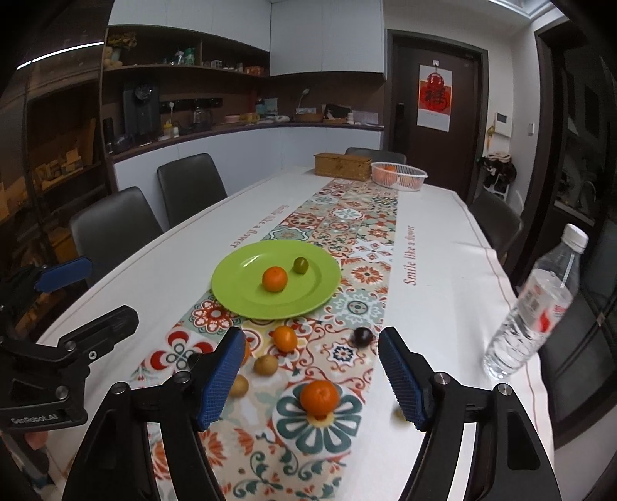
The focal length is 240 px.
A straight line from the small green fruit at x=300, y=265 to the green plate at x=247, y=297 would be one hundred seven millimetres long.
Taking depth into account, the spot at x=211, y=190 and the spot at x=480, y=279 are one thousand two hundred fifty-nine millimetres apart.
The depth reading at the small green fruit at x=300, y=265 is four hundred thirteen millimetres.
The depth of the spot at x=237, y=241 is five hundred thirty-four millimetres.
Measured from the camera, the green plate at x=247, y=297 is three hundred sixty-nine millimetres away.
